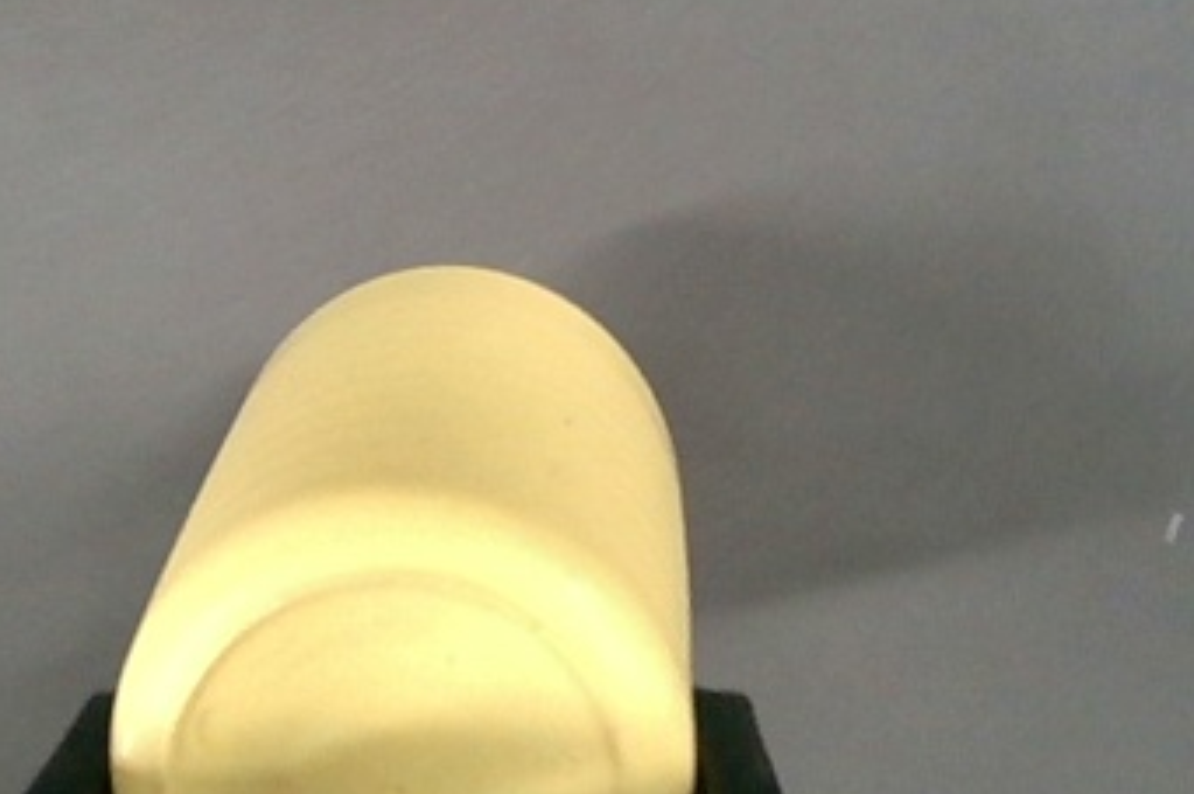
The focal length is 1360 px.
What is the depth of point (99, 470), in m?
0.285
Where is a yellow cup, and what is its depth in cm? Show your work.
Pixel: (404, 715)
Edges: (131, 655), (688, 655)
Apparent size = 688 - 131 = 557 px
Actual size ≈ 5.5 cm
Distance from the camera = focal length * actual size / apparent size = 1360 * 5.5 / 557 = 13.4 cm
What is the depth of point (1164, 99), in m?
0.254
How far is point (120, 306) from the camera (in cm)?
27.7
